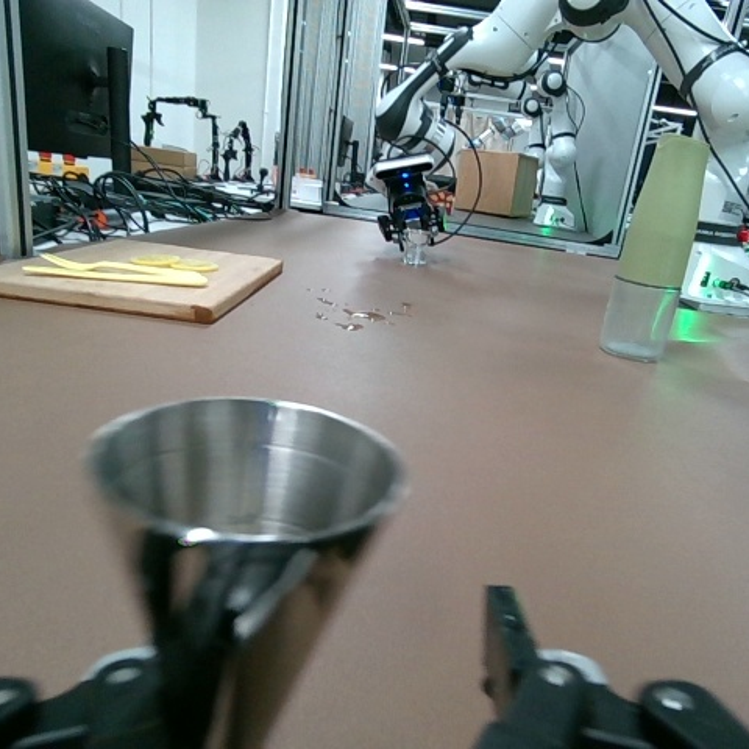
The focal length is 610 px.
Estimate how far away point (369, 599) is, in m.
0.24
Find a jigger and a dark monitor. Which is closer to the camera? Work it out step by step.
Jigger: pixel (245, 503), depth ≈ 11.3 cm
Dark monitor: pixel (75, 46), depth ≈ 122.6 cm
Comparison: 11.3 < 122.6
Closer: jigger
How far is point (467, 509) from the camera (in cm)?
31.7
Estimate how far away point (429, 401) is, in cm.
45.9
